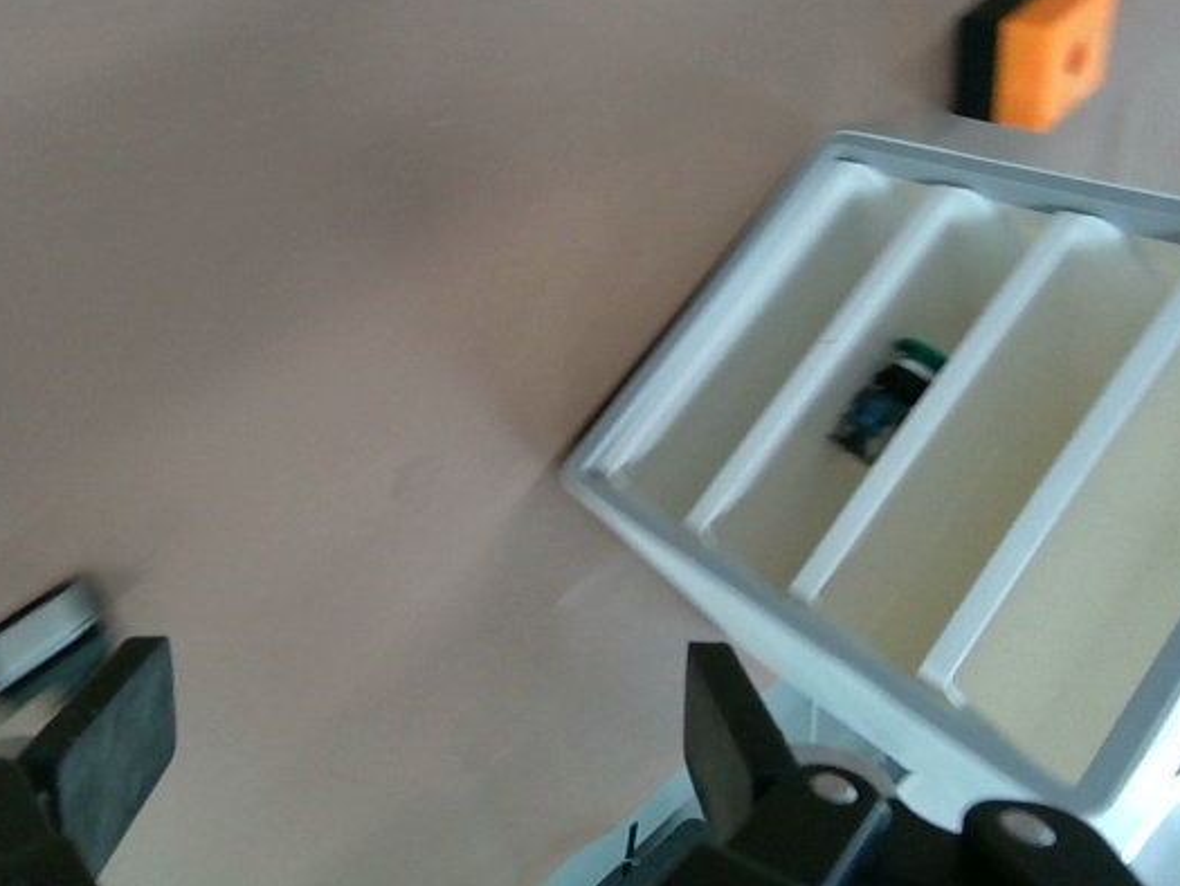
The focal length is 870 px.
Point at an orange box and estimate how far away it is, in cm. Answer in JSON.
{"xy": [1037, 46], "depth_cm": 56.5}
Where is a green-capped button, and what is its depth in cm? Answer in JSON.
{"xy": [886, 403], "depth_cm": 52.7}
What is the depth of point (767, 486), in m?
0.49
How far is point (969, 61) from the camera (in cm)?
60.4
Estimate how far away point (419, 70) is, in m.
0.37
